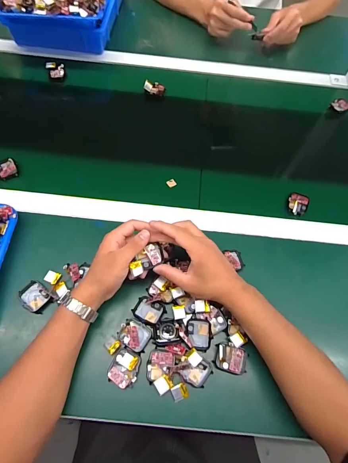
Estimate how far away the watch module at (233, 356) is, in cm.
42.3
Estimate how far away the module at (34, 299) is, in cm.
44.6
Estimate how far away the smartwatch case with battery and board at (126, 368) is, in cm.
40.8
